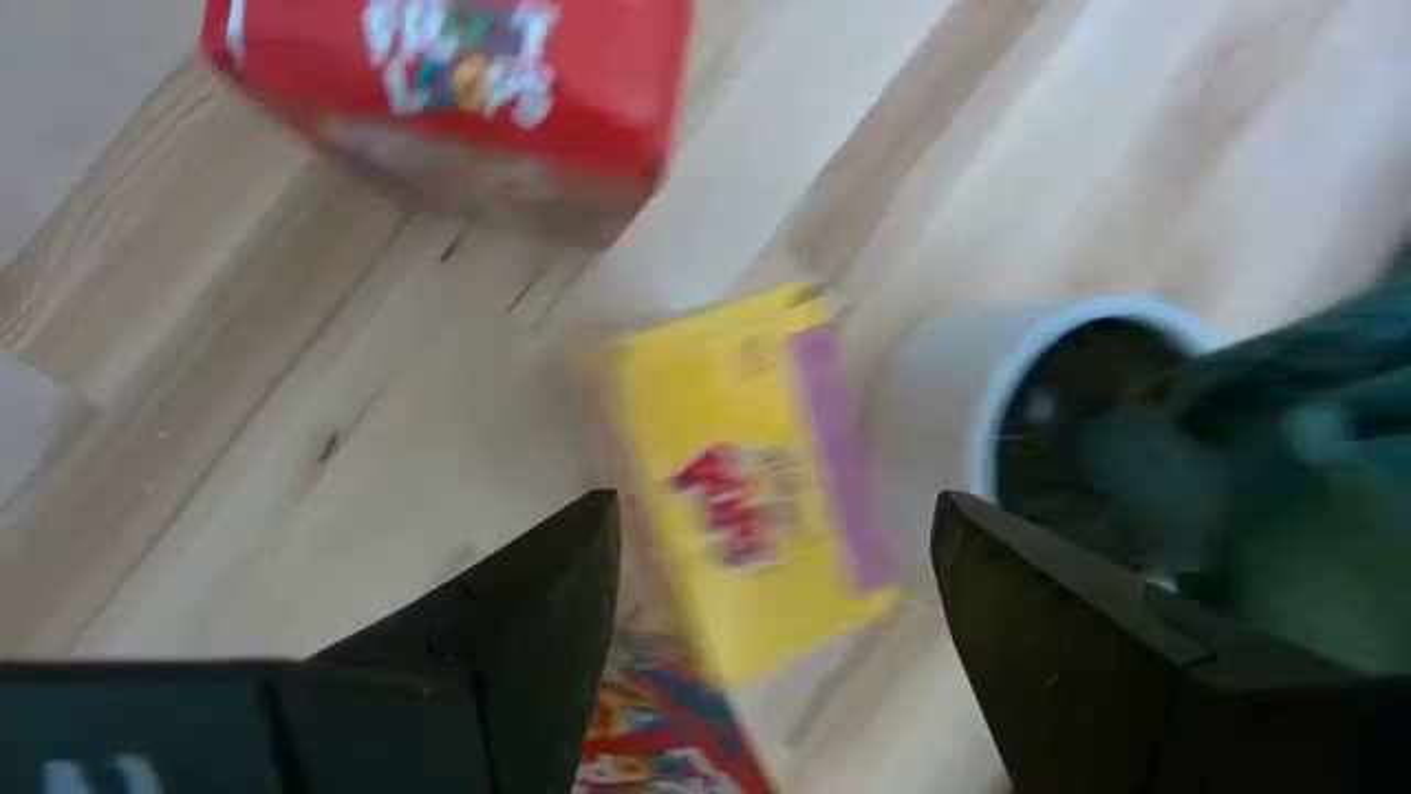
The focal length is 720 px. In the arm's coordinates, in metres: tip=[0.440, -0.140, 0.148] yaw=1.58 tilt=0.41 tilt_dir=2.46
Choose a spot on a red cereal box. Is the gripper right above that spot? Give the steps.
Red cereal box: pixel (492, 102)
Spot straight below the gripper: (631, 434)
Error right in the picture ~ -0.042 m
Error up in the picture ~ 0.066 m
Picture right, in the arm's axes = (cos(yaw), sin(yaw)) = (cos(1.58), sin(1.58)) = (-0.009, 1.000)
Picture up, in the arm's axes = (-sin(yaw), cos(yaw)) = (-1.000, -0.009)
Move = error right * picture right + error up * picture up = -0.042 * (-0.009, 1.000) + 0.066 * (-1.000, -0.009) = (-0.066, -0.043) m
Goal = tip + move = (0.440, -0.140) + (-0.066, -0.043) = (0.374, -0.183) m
Length of the move = sqrt((-0.066)**2 + (-0.043)**2) = 0.079 m
Lined up (within 0.02 m)? 0.079 >= 0.02, so no
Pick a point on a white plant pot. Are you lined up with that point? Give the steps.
White plant pot: pixel (962, 360)
Spot straight below the gripper: (631, 434)
Error right in the picture ~ 0.093 m
Error up in the picture ~ 0.026 m
Picture right, in the arm's axes = (cos(yaw), sin(yaw)) = (cos(1.58), sin(1.58)) = (-0.009, 1.000)
Picture up, in the arm's axes = (-sin(yaw), cos(yaw)) = (-1.000, -0.009)
Move = error right * picture right + error up * picture up = 0.093 * (-0.009, 1.000) + 0.026 * (-1.000, -0.009) = (-0.027, 0.093) m
Goal = tip + move = (0.440, -0.140) + (-0.027, 0.093) = (0.413, -0.047) m
Length of the move = sqrt((-0.027)**2 + 0.093**2) = 0.097 m
Lined up (within 0.02 m)? 0.097 >= 0.02, so no
